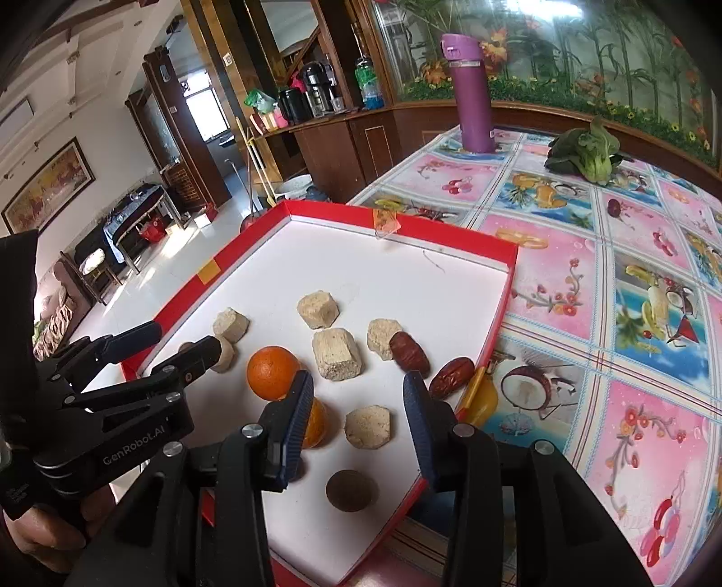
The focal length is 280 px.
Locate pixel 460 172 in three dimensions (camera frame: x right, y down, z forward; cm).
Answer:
(15.0, -19.3, 35.3)

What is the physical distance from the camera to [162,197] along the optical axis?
2.63m

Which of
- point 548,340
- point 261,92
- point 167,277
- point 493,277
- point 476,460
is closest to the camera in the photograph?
point 476,460

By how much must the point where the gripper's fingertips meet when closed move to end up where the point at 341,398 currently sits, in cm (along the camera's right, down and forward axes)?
(-1.1, 1.9, 3.2)

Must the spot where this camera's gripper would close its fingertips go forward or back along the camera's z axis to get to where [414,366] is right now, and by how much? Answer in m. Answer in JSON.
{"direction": "forward", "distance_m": 0.023}

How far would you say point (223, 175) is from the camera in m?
3.61

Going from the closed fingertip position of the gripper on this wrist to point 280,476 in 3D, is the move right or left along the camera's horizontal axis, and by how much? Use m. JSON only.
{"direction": "left", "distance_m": 0.021}

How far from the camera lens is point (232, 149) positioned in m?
3.71

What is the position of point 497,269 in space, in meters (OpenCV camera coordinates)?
(0.112, -0.029, 0.203)

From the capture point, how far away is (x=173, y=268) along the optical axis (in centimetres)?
228.6

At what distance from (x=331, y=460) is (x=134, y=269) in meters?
3.72

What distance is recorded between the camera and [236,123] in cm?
161.6

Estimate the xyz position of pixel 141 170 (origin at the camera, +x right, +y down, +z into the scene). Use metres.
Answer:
(-3.580, -2.233, 3.156)

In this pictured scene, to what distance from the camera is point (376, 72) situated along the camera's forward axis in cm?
102.1

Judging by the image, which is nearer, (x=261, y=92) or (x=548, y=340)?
(x=548, y=340)

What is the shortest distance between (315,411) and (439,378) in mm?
70

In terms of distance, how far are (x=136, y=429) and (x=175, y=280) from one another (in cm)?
252.4

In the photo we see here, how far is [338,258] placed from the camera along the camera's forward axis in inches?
9.98

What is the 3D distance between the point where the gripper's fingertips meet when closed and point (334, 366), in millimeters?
30

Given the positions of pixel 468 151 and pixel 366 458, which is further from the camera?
pixel 468 151

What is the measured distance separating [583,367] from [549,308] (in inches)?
2.12

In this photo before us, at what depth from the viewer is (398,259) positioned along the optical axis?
236 mm

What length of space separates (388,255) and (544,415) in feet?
0.59

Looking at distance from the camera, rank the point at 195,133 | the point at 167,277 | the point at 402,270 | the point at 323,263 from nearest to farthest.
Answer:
the point at 402,270
the point at 323,263
the point at 167,277
the point at 195,133

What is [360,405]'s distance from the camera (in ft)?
0.51

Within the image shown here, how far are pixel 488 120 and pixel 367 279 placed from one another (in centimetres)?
38.4
